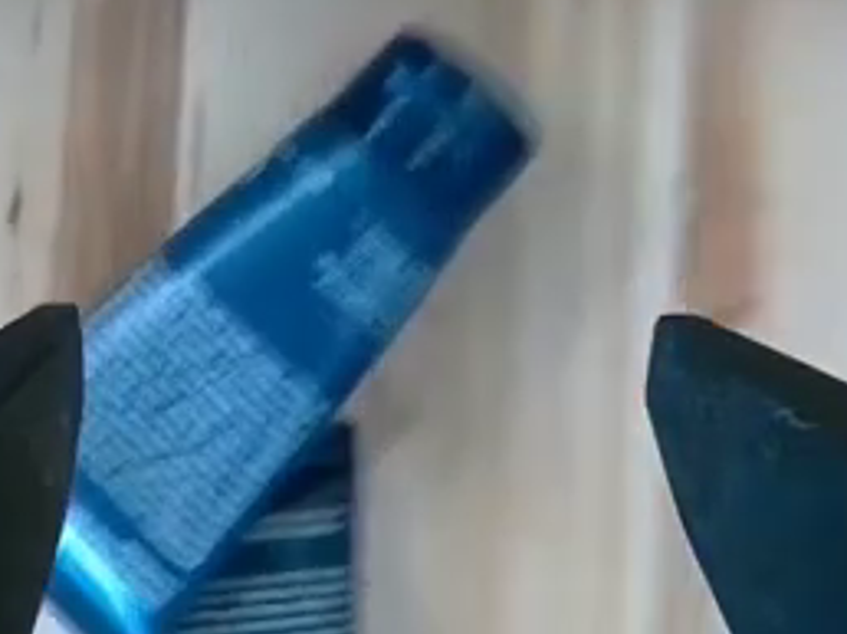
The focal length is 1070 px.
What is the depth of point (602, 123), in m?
0.19
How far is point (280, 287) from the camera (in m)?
0.16
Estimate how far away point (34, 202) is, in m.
0.17
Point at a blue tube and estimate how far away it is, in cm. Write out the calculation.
Pixel: (247, 326)
Endpoints: (149, 263), (338, 406)
Apparent size = sqrt((338 - 149)**2 + (406 - 263)**2) = 237 px
Physical size ~ 3.5 cm
Distance from the camera = focal length * physical size / apparent size = 1070 * 3.5 / 237 = 15.8 cm
